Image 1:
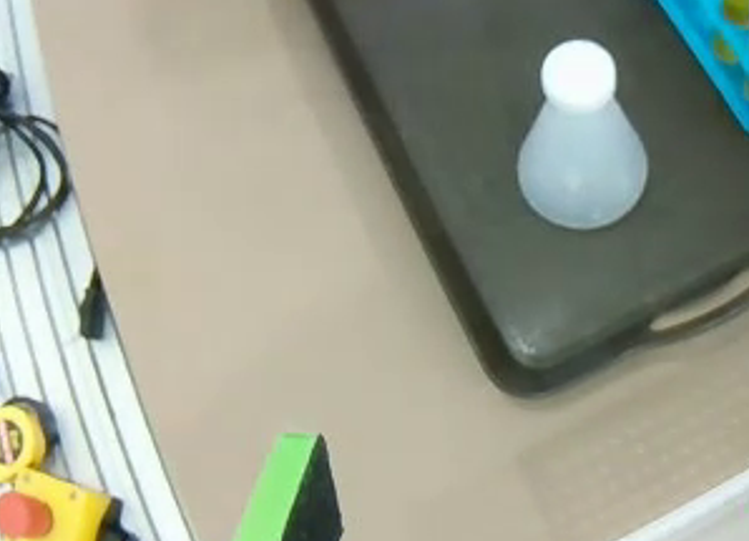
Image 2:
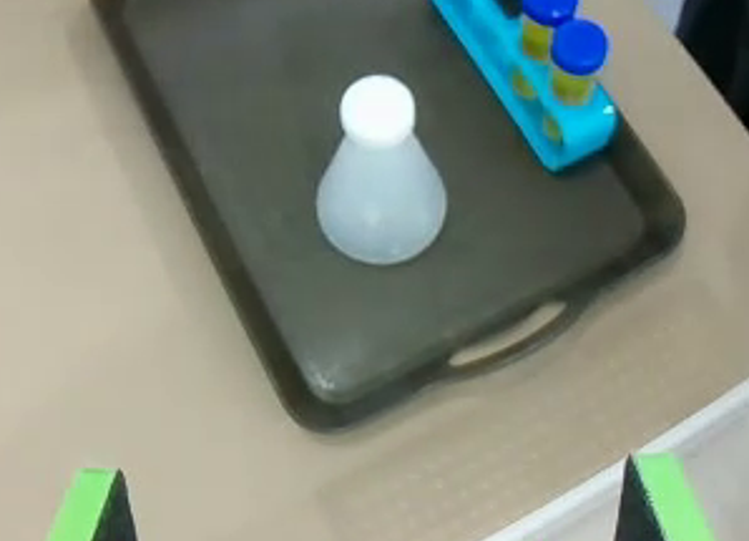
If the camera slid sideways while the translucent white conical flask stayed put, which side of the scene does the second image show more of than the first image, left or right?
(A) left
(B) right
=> (B)
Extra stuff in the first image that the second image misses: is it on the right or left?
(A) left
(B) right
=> (A)
